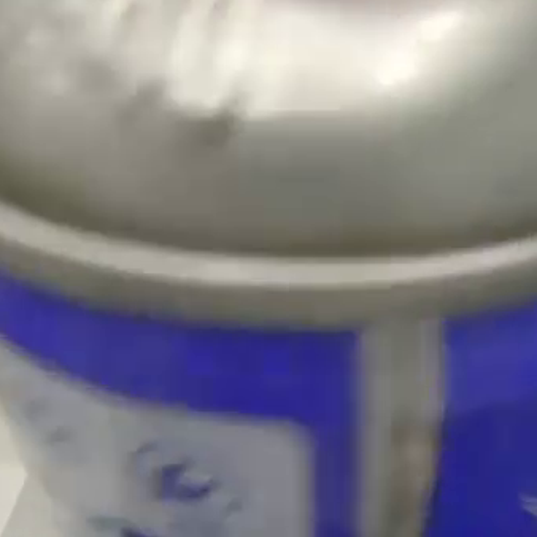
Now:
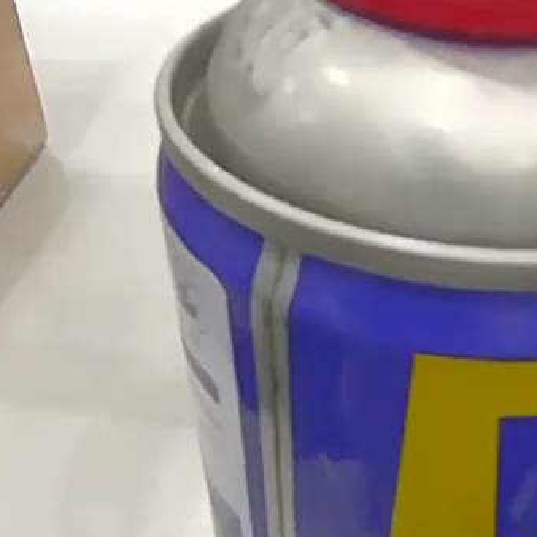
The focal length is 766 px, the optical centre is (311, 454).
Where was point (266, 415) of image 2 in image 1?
moved
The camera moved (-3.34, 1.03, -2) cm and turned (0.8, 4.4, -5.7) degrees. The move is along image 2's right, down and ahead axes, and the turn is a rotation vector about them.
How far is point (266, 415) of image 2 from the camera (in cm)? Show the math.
In image 1: it moved, so can't triangulate
Estimated depth ≈ 7.9 cm
